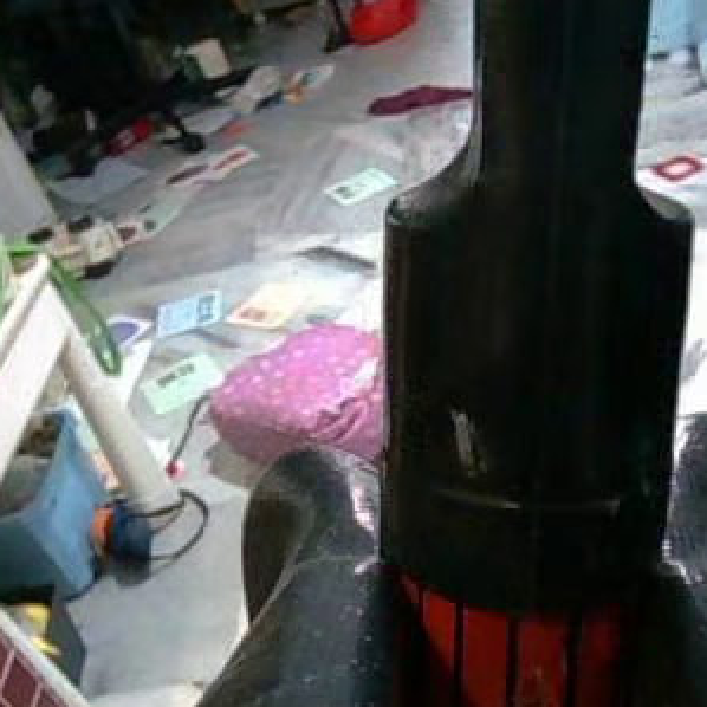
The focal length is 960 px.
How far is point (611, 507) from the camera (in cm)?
7.0
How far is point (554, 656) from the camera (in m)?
0.075
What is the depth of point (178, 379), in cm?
159.7
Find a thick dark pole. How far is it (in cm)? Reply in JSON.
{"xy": [537, 277], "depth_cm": 6.4}
